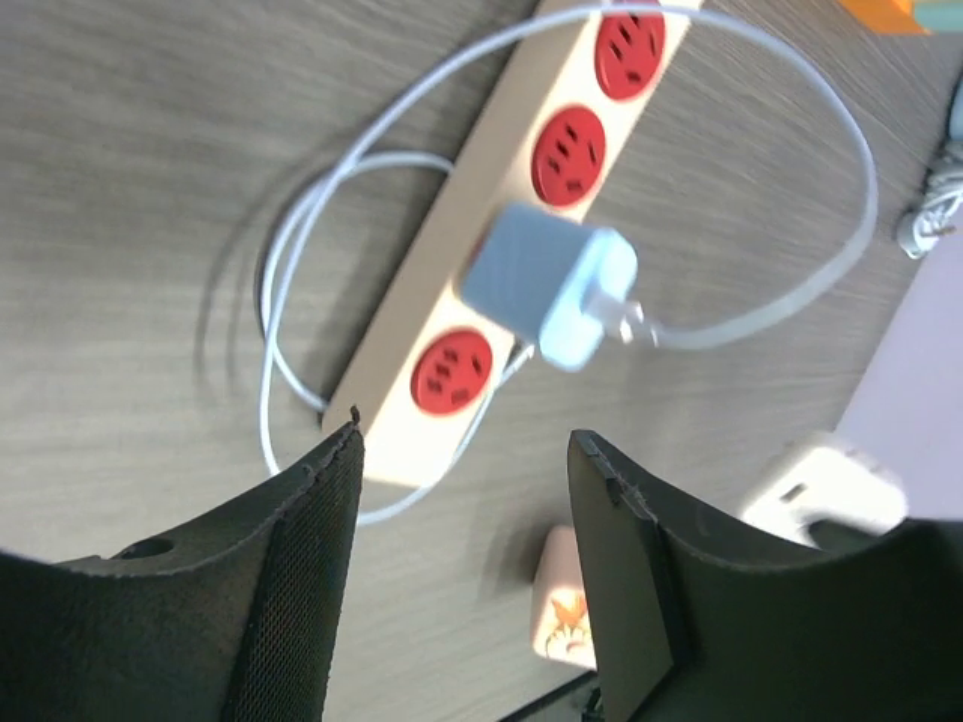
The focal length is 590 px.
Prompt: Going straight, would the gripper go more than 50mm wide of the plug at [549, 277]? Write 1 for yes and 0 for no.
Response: 0

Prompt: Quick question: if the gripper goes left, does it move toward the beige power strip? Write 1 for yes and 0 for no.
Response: 1

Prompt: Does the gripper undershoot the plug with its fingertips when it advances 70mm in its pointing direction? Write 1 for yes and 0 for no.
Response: 0

